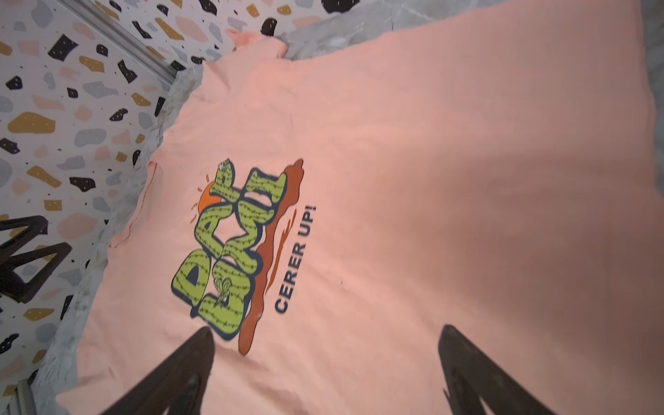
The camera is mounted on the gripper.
fingertip plane to the peach t-shirt at [399, 186]	130 mm
fingertip-to-peach t-shirt at [399, 186] lateral offset	Right by 67 mm
